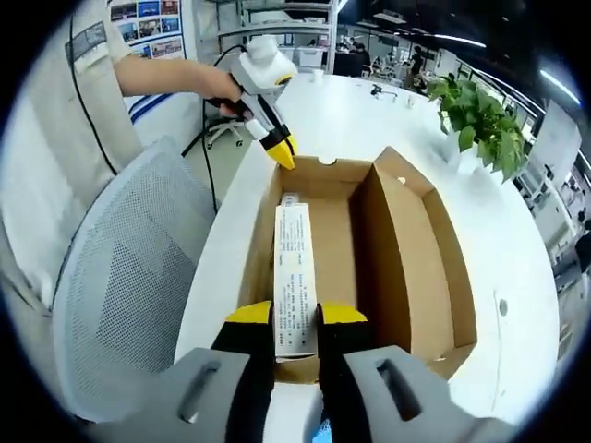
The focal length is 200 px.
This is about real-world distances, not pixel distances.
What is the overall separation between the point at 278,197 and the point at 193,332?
242 millimetres

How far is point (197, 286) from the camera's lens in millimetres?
248

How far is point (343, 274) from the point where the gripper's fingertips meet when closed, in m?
0.15

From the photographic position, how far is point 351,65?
199.0 cm

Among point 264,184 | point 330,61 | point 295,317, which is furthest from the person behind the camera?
point 330,61

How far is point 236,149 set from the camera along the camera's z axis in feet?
6.04

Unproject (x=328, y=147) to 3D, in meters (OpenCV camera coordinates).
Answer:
(0.082, -0.182, 0.471)

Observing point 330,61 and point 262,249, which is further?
point 330,61

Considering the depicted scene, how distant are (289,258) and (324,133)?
48.7 centimetres

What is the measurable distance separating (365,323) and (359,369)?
34mm

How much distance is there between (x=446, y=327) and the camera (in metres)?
0.18

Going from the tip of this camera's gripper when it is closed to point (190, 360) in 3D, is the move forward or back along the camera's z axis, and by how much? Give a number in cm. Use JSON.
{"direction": "back", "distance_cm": 7.9}

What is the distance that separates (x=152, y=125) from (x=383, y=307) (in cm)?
188.5

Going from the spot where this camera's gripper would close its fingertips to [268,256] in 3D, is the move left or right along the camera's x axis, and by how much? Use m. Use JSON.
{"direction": "left", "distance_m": 0.048}

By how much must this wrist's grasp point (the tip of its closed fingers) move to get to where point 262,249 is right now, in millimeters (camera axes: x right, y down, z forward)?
(-49, -19, 89)

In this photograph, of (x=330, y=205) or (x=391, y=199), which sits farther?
(x=330, y=205)

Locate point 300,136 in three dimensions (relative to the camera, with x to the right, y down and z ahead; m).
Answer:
(0.012, -0.227, 0.507)

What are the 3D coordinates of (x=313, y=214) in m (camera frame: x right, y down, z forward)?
(0.029, -0.006, 0.329)

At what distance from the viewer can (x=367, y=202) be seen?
293mm

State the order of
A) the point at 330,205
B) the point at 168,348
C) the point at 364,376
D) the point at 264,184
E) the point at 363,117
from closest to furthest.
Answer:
the point at 364,376 → the point at 168,348 → the point at 330,205 → the point at 264,184 → the point at 363,117

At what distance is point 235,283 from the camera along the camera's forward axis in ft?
0.84

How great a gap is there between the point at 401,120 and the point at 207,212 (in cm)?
78.9

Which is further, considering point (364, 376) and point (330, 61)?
point (330, 61)

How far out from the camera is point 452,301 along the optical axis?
209 mm

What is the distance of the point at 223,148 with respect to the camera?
6.109ft

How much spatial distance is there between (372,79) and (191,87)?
559.9cm

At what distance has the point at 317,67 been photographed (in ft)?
5.63
